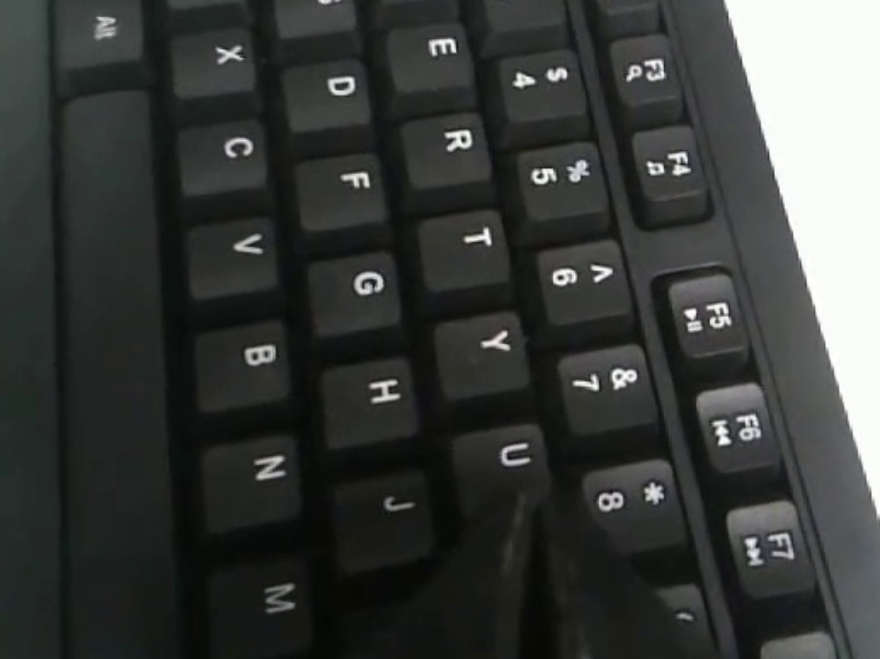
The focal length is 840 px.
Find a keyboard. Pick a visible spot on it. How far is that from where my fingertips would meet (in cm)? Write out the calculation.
Where the fingertips would meet: at (535, 596), depth: about 12.0 cm
Keyboard: at (414, 252), depth: about 14.3 cm
Forward = object depth - fingertip depth = 14.3 - 12.0 = 2.3 cm
Right of the fingertips: about -2.0 cm
Down from the fingertips: about -5.2 cm
Distance = sqrt(forward^2 + right^2 + down^2) = sqrt(2.3^2 + (-2.0)^2 + (-5.2)^2) = 6.0 cm
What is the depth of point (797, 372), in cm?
14.0
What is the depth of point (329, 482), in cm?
13.1
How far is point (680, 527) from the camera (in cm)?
12.9
